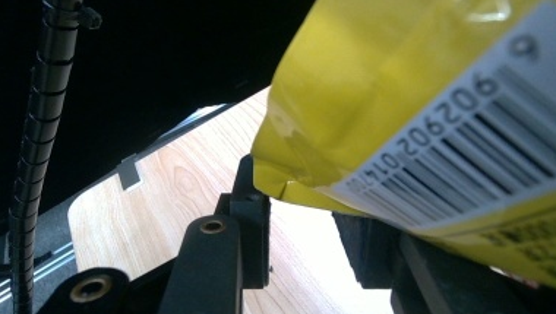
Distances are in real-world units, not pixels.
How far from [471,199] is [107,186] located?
0.378 m

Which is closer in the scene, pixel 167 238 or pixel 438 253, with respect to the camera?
pixel 438 253

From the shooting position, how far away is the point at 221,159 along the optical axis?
352 millimetres

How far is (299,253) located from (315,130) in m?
0.215

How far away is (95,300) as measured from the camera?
0.055m

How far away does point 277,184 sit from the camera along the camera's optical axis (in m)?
0.082

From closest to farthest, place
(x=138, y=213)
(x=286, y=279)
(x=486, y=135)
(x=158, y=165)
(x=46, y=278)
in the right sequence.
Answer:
(x=486, y=135) < (x=286, y=279) < (x=138, y=213) < (x=158, y=165) < (x=46, y=278)

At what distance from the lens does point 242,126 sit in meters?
0.383

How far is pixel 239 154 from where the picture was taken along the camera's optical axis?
35.2cm

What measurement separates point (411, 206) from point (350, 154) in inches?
0.61

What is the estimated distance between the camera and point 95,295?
0.186 feet

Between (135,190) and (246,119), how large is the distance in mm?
151

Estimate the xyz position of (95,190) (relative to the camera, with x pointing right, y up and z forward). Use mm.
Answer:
(-207, -38, 360)

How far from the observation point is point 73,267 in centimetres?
108.2

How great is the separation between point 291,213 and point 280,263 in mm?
47

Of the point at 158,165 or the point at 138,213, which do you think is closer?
the point at 138,213

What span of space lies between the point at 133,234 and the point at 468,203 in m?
0.308

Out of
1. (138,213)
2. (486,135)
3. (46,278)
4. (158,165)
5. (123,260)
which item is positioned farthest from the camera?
(46,278)

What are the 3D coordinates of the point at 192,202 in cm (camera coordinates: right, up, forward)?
(-8.6, -4.6, 31.9)

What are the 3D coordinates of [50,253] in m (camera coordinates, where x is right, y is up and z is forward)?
(-0.823, -0.350, 1.135)

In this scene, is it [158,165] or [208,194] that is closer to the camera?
[208,194]

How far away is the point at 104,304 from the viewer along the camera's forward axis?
5.4 cm

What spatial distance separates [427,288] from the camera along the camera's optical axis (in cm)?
6.0
